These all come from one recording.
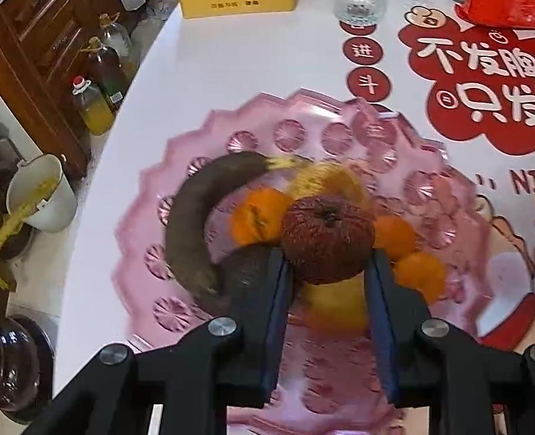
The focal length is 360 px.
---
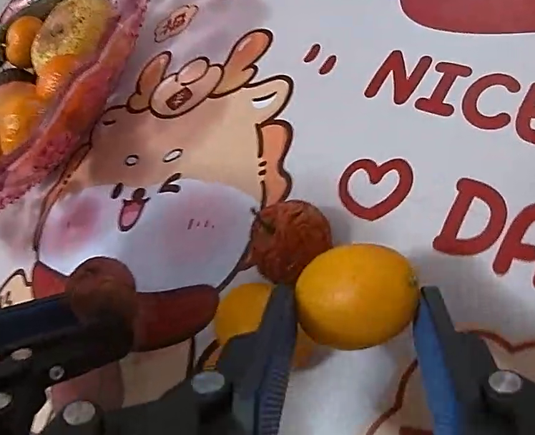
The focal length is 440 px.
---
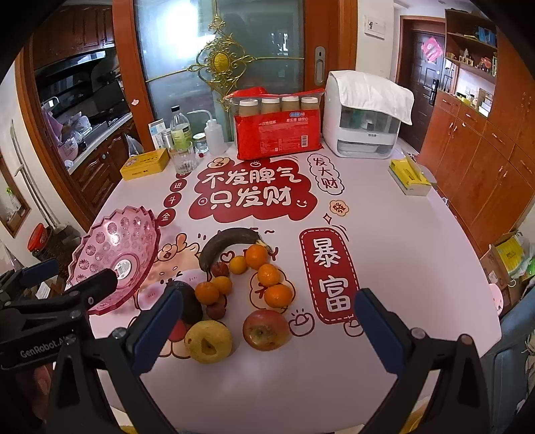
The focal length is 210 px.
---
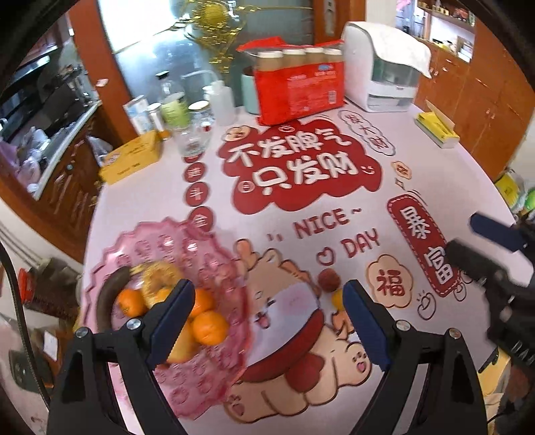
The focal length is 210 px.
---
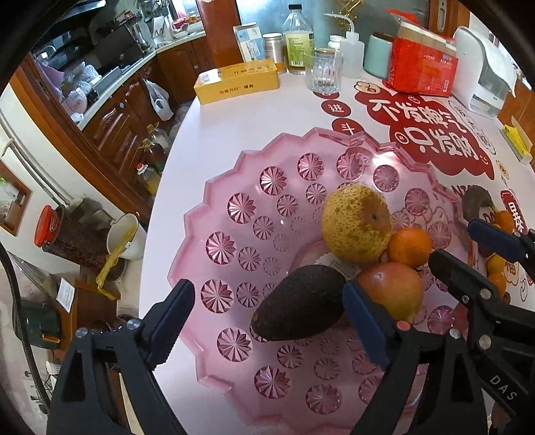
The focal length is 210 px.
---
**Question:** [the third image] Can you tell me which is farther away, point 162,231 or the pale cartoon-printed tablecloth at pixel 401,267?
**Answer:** The more distant is point 162,231.

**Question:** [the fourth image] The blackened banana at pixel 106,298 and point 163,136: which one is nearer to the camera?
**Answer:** the blackened banana at pixel 106,298

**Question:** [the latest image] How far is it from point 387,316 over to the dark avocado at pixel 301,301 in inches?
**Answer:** I get 2.8 in.

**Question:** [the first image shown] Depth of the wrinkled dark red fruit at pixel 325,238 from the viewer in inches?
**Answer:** 4.3 in, roughly.

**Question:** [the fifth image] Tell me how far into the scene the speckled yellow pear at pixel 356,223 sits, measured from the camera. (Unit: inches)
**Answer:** 5.9 in or so.

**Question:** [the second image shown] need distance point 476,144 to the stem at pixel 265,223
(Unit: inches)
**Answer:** Looks like 3.5 in.

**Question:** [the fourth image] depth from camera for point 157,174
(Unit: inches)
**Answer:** Looks like 17.2 in.

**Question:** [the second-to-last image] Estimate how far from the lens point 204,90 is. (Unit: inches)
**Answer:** Around 18.9 in.

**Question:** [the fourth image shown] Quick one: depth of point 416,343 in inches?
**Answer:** 2.2 in from the camera.

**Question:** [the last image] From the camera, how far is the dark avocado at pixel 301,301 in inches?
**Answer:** Approximately 5.4 in.

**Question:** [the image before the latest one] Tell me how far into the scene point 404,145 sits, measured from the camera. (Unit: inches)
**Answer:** Roughly 16.7 in.

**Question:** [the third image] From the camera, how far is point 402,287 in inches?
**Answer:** Maybe 13.2 in.

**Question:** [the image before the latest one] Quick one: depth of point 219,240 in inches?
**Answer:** Roughly 12.9 in.

